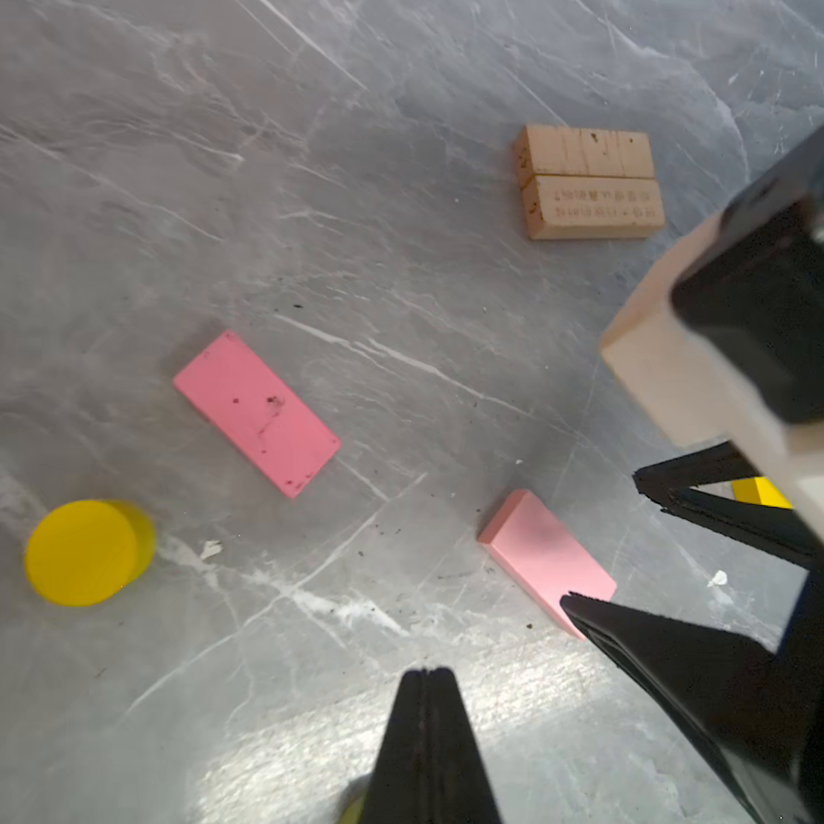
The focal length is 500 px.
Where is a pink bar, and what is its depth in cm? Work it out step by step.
Pixel: (225, 381)
Edges: (199, 354), (317, 471)
Size in the image = √((317 − 199)² + (471 − 354)²) = 166 px
True size ≈ 6.0 cm
Depth = focal length × true size / size in the image = 500 × 6.0 / 166 = 18.1 cm
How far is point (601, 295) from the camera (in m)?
0.264
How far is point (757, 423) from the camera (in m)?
0.083
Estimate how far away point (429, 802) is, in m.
0.064
